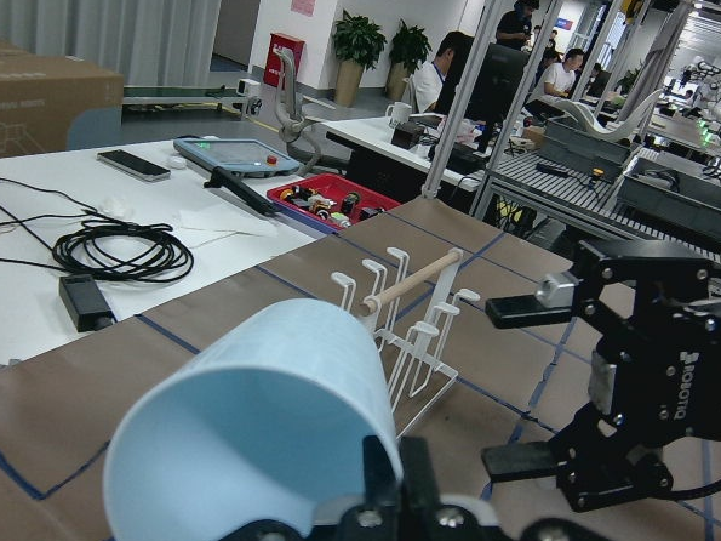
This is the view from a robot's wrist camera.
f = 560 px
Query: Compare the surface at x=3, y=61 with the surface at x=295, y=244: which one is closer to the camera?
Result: surface at x=295, y=244
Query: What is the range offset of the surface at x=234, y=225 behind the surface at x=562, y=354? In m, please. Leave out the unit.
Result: 0.27
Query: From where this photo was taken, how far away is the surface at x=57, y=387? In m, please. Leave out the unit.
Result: 0.58
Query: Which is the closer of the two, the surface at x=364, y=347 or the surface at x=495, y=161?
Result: surface at x=364, y=347
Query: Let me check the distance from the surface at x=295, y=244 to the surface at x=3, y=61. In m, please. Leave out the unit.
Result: 2.42
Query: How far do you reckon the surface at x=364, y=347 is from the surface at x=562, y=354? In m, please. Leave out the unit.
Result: 0.83
